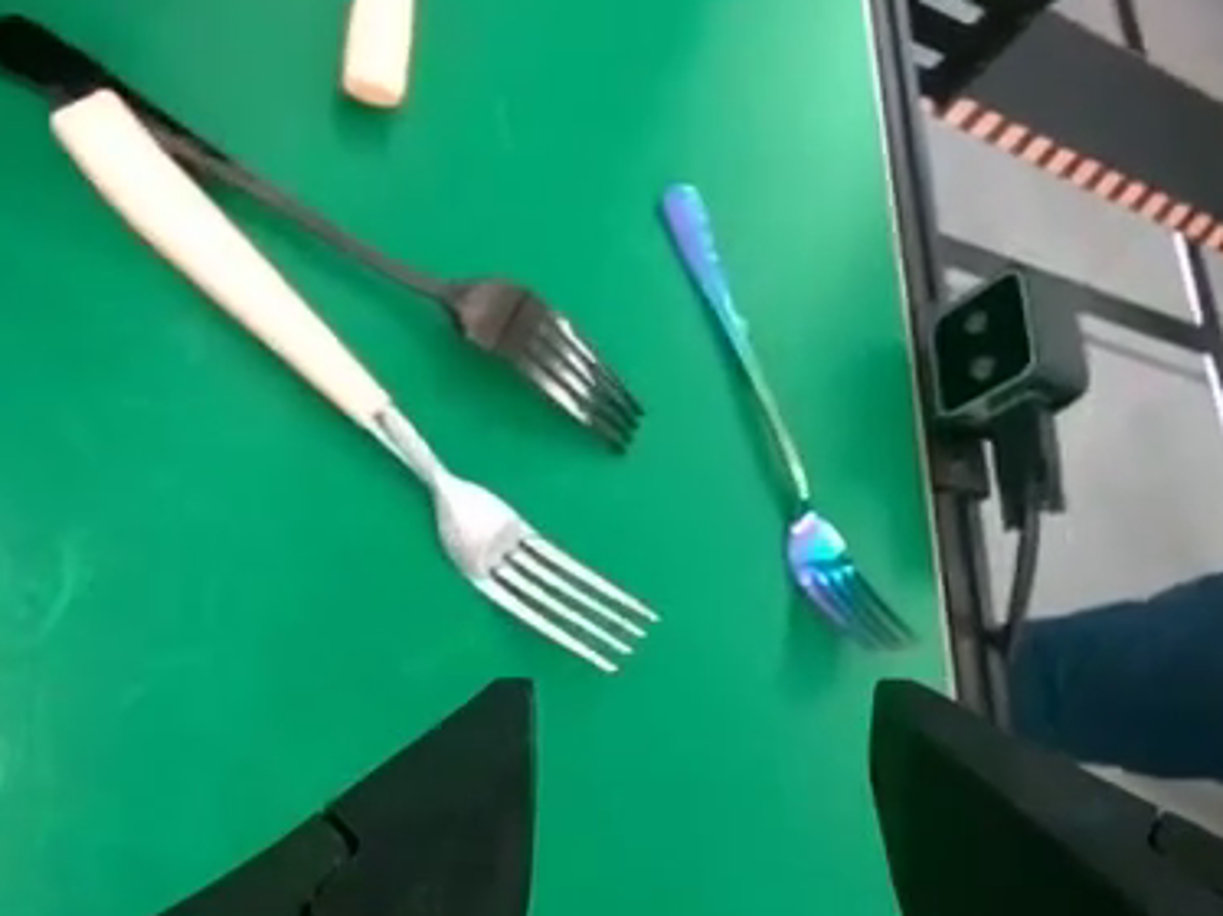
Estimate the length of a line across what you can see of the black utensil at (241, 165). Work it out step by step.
True size ~ 20.5 cm
Edge pixels: (2, 18), (639, 410)
Apparent size = sqrt((639 - 2)**2 + (410 - 18)**2) = 748 px
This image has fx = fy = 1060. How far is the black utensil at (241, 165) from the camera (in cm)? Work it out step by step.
Distance from the camera = focal length * true size / apparent size = 1060 * 20.5 / 748 = 29.1 cm
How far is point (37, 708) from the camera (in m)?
0.229
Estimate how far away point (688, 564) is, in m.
0.315
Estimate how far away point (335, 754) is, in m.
0.252
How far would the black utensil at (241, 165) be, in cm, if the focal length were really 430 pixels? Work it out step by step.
Distance from the camera = focal length * true size / apparent size = 430 * 20.5 / 748 = 11.8 cm
